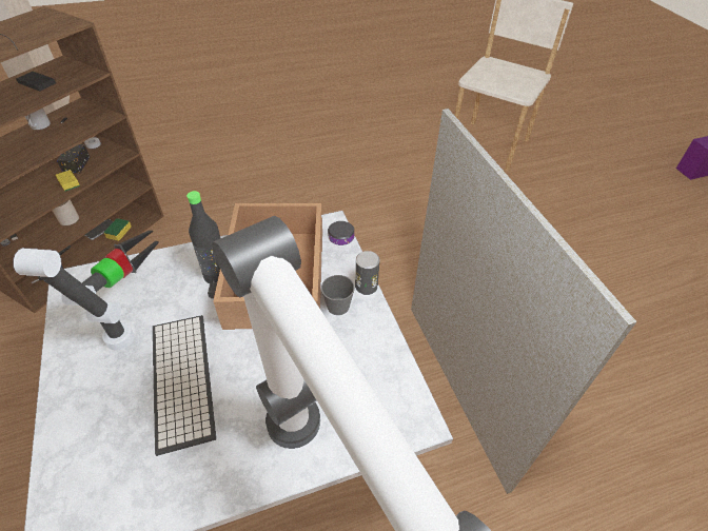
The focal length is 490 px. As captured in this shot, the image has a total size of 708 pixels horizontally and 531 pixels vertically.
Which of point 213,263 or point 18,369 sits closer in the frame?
point 213,263

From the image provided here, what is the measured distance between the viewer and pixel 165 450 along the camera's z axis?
109.1cm

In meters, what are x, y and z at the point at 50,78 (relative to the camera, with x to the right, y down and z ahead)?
(-1.207, -0.743, 1.987)

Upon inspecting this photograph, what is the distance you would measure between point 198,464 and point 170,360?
0.278 metres

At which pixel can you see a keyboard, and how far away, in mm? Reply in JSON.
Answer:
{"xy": [181, 386], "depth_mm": 1197}

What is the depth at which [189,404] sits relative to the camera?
1162mm

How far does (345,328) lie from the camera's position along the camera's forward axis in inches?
52.50

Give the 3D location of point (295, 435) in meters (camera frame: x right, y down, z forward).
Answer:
(-0.130, 0.378, 1.093)

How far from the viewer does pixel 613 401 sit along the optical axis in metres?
1.947

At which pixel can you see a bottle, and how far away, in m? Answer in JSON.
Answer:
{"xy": [203, 238], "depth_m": 1.297}

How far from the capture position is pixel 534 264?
4.025ft

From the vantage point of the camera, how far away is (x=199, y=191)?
9.226ft

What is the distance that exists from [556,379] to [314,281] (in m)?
0.676

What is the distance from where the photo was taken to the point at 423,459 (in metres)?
1.787

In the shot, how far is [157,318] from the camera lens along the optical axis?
1.349 metres

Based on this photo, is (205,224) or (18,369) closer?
(205,224)

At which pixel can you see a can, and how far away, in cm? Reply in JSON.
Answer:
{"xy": [367, 272], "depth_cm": 133.5}

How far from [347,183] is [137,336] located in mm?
1784

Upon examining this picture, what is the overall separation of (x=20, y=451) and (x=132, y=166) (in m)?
1.347

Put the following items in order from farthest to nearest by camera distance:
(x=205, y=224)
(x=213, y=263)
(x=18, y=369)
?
(x=18, y=369) → (x=213, y=263) → (x=205, y=224)
